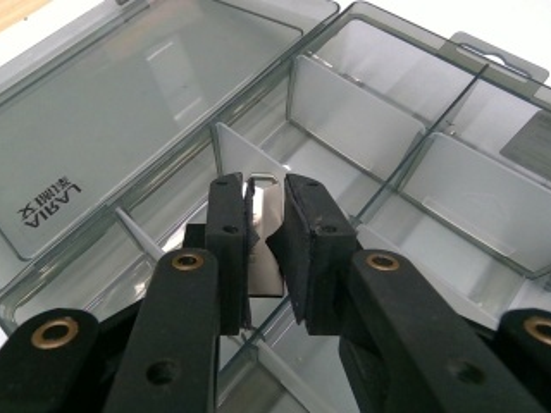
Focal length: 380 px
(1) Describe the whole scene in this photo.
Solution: A black gripper reaches in from the bottom of the view and has a small shiny metallic piece between its fingers. Beneath it is an open, clear plastic case split into compartments by dividers. The lid on the left has dark printed lettering that appears upside down.
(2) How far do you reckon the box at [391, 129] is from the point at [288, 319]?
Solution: Roughly 3.3 inches.
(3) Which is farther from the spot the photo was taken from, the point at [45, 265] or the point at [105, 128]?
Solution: The point at [105, 128].
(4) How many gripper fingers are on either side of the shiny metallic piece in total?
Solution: There are two gripper fingers.
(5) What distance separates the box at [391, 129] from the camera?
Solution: Roughly 6.0 inches.
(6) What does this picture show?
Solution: It shows a black gripper with a shiny metallic piece between its fingers, above an open transparent case with compartments.
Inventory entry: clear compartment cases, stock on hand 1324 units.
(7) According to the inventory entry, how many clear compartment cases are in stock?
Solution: There are 1324 units in stock.
